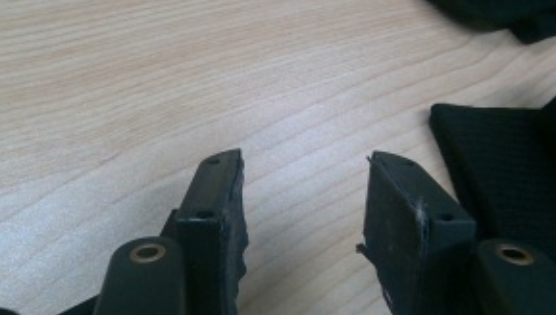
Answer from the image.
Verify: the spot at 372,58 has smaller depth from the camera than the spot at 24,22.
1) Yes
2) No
2
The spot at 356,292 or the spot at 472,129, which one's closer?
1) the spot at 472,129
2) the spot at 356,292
2
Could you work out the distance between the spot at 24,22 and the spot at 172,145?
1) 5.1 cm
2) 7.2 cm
2
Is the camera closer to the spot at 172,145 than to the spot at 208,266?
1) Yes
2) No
2
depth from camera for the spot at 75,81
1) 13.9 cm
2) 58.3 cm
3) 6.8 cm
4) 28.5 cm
1
